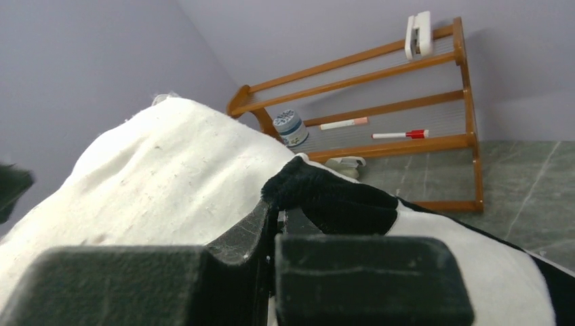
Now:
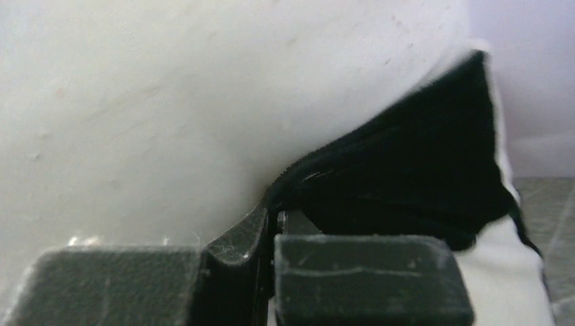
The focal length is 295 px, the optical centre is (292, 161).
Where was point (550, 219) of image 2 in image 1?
[525, 180]
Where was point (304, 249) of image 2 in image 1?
on the gripper
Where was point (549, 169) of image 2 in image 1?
[530, 132]
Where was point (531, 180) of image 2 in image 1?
[511, 143]
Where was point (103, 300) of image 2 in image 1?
on the gripper
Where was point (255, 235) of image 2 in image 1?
on the gripper
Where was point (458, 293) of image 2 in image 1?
on the gripper
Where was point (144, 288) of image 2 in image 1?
on the gripper
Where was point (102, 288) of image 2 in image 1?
on the gripper
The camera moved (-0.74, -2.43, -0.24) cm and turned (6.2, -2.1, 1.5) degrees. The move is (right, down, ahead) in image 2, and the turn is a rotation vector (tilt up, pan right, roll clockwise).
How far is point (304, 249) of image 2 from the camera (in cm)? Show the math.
Same point in image 1: it moves with the camera, so can't triangulate
Estimated depth ≈ 3.6 cm
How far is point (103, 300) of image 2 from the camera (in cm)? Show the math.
Same point in image 1: it moves with the camera, so can't triangulate
Estimated depth ≈ 3.0 cm
